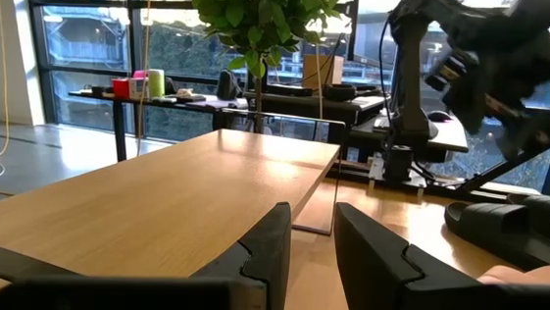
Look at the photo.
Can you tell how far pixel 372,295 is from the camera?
7.1 cm

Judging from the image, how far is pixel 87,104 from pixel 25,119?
93.0 cm

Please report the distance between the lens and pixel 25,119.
435.2 cm

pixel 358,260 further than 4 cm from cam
yes

